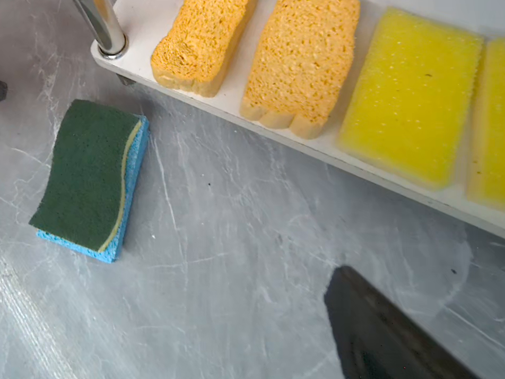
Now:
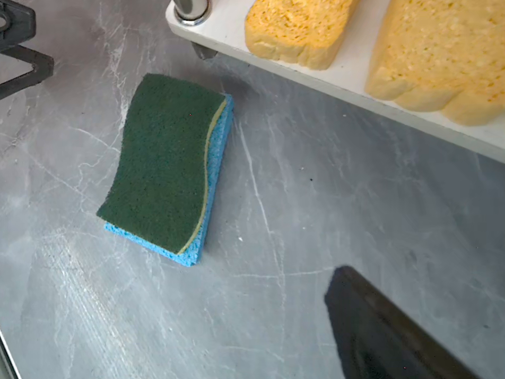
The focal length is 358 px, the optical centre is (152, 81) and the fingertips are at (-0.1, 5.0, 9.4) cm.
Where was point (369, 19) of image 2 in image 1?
[245, 57]
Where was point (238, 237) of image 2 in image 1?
[151, 235]
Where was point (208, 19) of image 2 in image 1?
[126, 54]
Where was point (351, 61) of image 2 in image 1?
[231, 90]
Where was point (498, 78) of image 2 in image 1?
[317, 105]
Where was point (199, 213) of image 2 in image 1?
[116, 216]
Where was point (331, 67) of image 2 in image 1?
[217, 95]
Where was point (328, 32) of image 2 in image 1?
[209, 70]
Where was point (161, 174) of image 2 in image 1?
[85, 185]
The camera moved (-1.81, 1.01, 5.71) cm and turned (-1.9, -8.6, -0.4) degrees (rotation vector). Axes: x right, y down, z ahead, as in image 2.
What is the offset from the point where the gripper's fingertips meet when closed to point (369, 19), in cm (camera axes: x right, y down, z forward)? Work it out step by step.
Same point in image 1: (245, 57)
Lens distortion: small
Without the rotation = (245, 57) rotated by (1.9, 8.6, 0.4) degrees = (306, 44)
Disparity in x = 306 - 369 = -63 px
Pixels from centre = 306 - 152 = 154 px
Depth = (focal length · move right - pixels from centre · move ahead) / disparity = (358 · (-1.81) - 154 · 5.71) / (-63) = (-647.98 - 879.34) / (-63) = -1527.32 / (-63) = 24.2 cm
Right of the camera ≈ 14.7 cm
Down from the camera ≈ -3.9 cm
From the fingertips = (right, down, depth) - fingertips = (14.7, -3.9, 24.2) - (-0.1, 5.0, 9.4) = (14.8, -8.9, 14.8) cm
Would the fingertips close on that exact spot? no
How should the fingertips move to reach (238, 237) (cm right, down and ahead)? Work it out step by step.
Same point in image 1: (151, 235)
Lens distortion: small
Without the rotation = (151, 235) rotated by (1.9, 8.6, 0.4) degrees = (204, 223)
Disparity in x = 204 - 238 = -34 px
Pixels from centre = 204 - 152 = 52 px
Depth = (focal length · move right - pixels from centre · move ahead) / disparity = (358 · (-1.81) - 52 · 5.71) / (-34) = (-647.98 - 296.92) / (-34) = -944.9 / (-34) = 27.8 cm
Right of the camera ≈ 6.7 cm
Down from the camera ≈ 11.4 cm
From the fingertips = (right, down, depth) - fingertips = (6.7, 11.4, 27.8) - (-0.1, 5.0, 9.4) = (6.8, 6.4, 18.4) cm
Would the fingertips close on that exact spot? no
